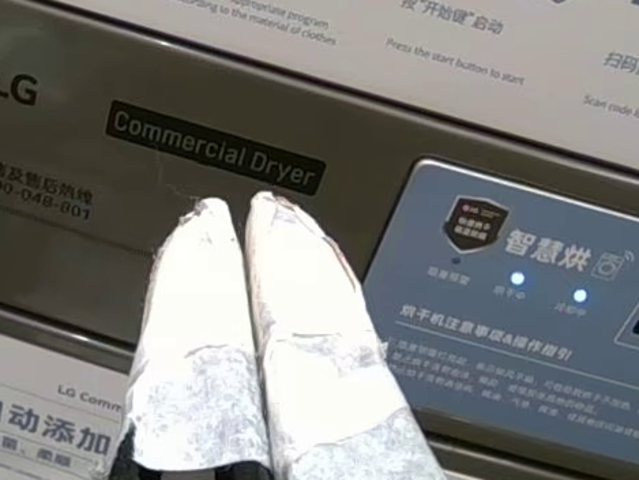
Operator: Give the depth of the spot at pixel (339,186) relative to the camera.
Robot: About 314 millimeters.
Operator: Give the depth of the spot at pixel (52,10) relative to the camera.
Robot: About 284 millimeters.
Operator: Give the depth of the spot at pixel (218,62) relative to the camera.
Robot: About 291 millimeters.
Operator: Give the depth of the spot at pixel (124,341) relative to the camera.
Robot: About 359 millimeters.
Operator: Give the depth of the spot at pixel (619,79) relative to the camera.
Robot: About 292 millimeters.
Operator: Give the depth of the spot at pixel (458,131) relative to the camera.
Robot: About 303 millimeters.
